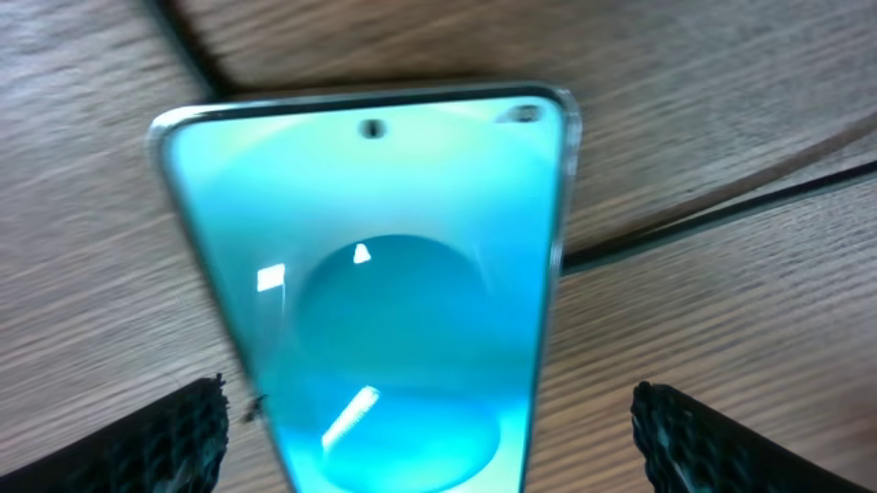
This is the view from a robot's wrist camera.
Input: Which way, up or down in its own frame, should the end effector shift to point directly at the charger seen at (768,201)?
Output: up
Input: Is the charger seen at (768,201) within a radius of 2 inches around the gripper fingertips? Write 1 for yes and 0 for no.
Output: 0
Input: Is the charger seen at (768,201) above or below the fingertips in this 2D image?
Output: above
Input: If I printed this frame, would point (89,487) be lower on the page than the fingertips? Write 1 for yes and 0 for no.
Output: 1
